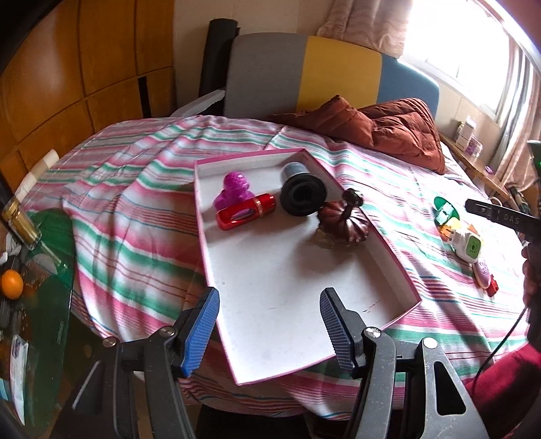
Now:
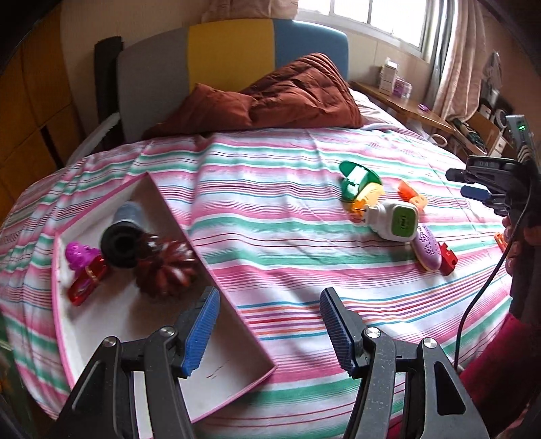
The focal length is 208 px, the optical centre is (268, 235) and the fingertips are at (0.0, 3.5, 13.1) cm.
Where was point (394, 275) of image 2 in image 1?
[463, 281]
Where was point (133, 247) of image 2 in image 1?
[310, 198]
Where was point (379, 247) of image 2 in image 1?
[455, 261]
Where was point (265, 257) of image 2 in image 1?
[397, 240]
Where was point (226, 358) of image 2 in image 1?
[376, 299]
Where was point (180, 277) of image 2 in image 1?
[362, 230]
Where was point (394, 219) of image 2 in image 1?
[468, 243]
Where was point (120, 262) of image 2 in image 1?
[290, 207]
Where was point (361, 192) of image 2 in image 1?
[448, 221]
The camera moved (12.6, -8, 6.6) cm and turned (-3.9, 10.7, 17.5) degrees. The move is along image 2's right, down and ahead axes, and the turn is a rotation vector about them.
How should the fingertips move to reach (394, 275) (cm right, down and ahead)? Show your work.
In image 1: (463, 281)
Lens distortion: too large to triangulate
Estimated depth ≈ 20.7 cm
Right of the camera ≈ 14.5 cm
Down from the camera ≈ 4.5 cm
From the fingertips = (right, down, depth) - fingertips = (14.5, 4.5, 20.7) - (0.0, 3.5, 13.1) = (14.5, 1.0, 7.6) cm
Between the fingers? no
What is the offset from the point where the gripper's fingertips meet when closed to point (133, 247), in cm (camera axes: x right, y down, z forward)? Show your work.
In image 1: (310, 198)
Lens distortion: too large to triangulate
Estimated depth ≈ 17.6 cm
Right of the camera ≈ -13.5 cm
Down from the camera ≈ 1.1 cm
From the fingertips = (right, down, depth) - fingertips = (-13.5, 1.1, 17.6) - (0.0, 3.5, 13.1) = (-13.5, -2.4, 4.5) cm
Between the fingers? no
